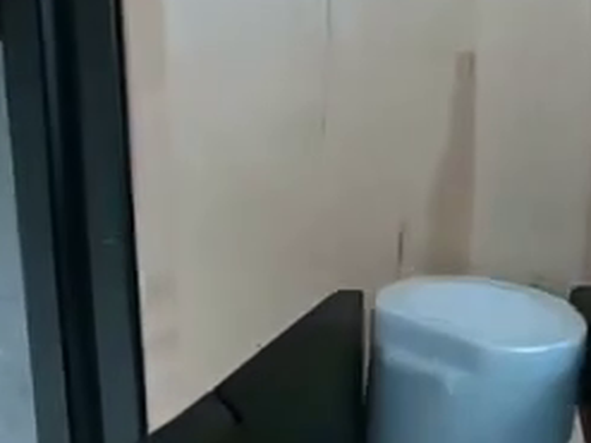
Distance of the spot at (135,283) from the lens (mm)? approx. 130mm
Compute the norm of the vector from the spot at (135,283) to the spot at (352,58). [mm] approx. 51mm
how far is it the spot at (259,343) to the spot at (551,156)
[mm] approx. 54mm
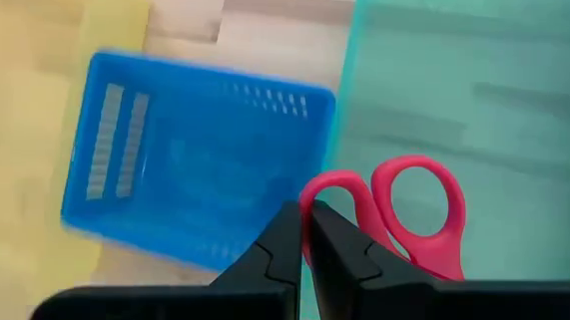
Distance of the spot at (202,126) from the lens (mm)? approx. 243mm
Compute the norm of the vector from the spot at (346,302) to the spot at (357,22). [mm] approx. 205mm
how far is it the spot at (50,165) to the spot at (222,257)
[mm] approx. 185mm
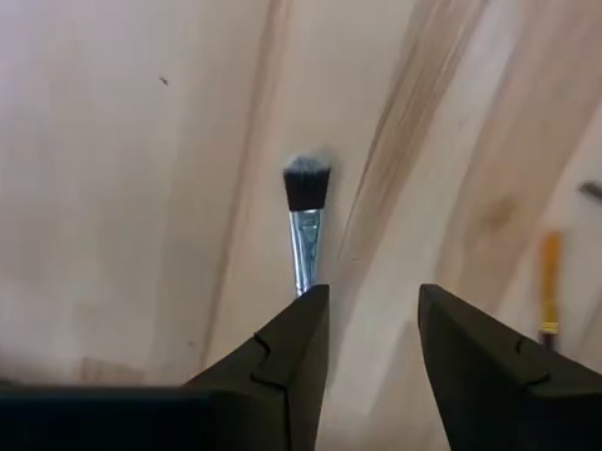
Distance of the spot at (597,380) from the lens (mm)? approx. 56mm
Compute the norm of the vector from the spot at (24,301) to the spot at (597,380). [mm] approx. 274mm
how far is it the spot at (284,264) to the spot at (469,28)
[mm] approx. 137mm
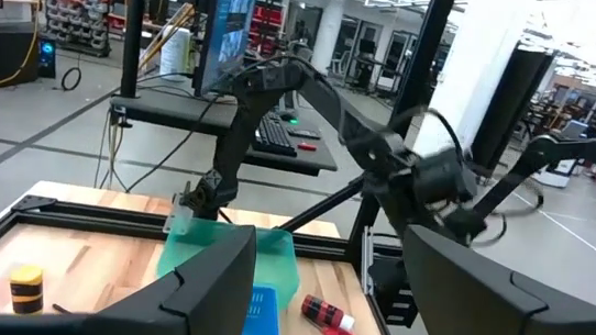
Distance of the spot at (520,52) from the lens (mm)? approx. 4207mm
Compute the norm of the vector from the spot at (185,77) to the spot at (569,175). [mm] approx. 5712mm
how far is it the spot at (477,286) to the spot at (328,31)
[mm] approx. 5684mm
